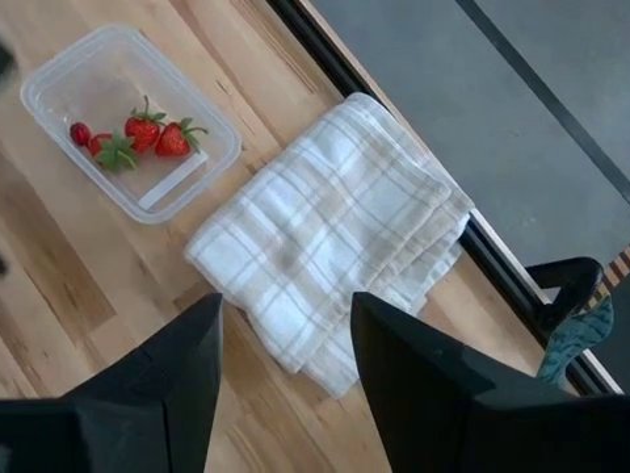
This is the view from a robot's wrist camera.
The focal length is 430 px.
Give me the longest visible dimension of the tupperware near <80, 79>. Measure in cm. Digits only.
17
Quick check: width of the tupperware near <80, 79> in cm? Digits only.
12
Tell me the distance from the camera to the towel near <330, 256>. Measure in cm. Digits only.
39
